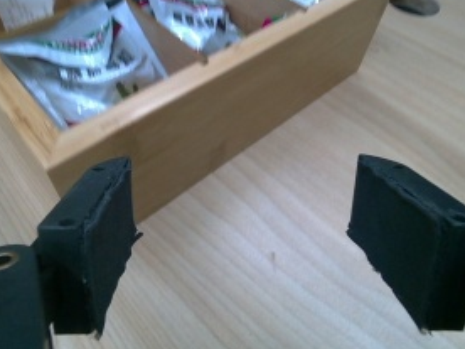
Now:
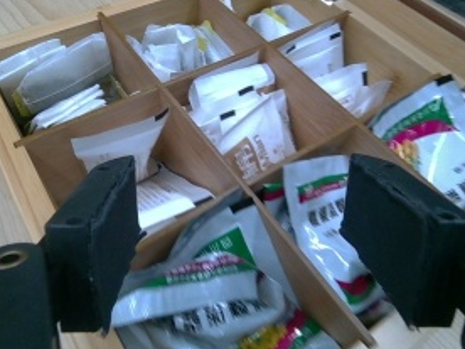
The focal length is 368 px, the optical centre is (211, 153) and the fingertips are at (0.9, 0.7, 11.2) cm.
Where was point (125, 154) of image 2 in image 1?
out of view
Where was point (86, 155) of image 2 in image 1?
out of view
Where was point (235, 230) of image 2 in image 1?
[110, 19]
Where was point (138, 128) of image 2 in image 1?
out of view
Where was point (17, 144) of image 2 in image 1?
out of view
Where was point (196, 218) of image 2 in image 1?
[76, 7]
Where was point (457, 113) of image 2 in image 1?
out of view
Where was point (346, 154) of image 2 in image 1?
out of view
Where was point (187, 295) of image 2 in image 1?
[70, 58]
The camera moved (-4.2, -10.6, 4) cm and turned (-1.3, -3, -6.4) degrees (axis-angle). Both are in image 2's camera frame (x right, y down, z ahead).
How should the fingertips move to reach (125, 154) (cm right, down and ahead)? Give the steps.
Match in image 1: out of view, so can't triangulate
Depth ≈ 17.7 cm
Right of the camera = (x − centre x) × depth ÷ focal length = (125 − 211) × 17.7 ÷ 368 = -4.1 cm
Down from the camera = (y − centre y) × depth ÷ focal length = (154 − 153) × 17.7 ÷ 368 = 0.0 cm
Offset = (right, down, depth) − fingertips = (-4.1, 0.0, 17.7) − (0.9, 0.7, 11.2) = (-5.0, -0.7, 6.5) cm
Would the fingertips close on that exact spot? no
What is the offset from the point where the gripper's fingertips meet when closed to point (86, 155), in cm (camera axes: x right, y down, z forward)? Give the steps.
Match in image 1: out of view, so can't triangulate
Depth ≈ 16.9 cm
Right of the camera = (x − centre x) × depth ÷ focal length = (86 − 211) × 16.9 ÷ 368 = -5.7 cm
Down from the camera = (y − centre y) × depth ÷ focal length = (155 − 153) × 16.9 ÷ 368 = 0.1 cm
Offset = (right, down, depth) − fingertips = (-5.7, 0.1, 16.9) − (0.9, 0.7, 11.2) = (-6.6, -0.6, 5.7) cm
Would the fingertips close on that exact spot? no
